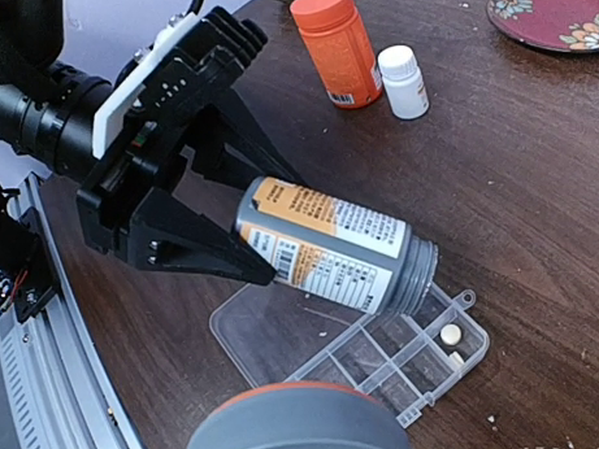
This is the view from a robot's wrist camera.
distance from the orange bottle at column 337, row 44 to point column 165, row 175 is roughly 20 centimeters
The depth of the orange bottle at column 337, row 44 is 34 centimeters.
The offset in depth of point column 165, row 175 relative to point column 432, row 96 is -15 centimeters.
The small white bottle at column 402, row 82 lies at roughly 34 centimeters from the camera.
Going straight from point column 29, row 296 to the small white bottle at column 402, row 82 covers 44 centimeters.
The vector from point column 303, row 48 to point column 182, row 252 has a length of 36 centimeters.
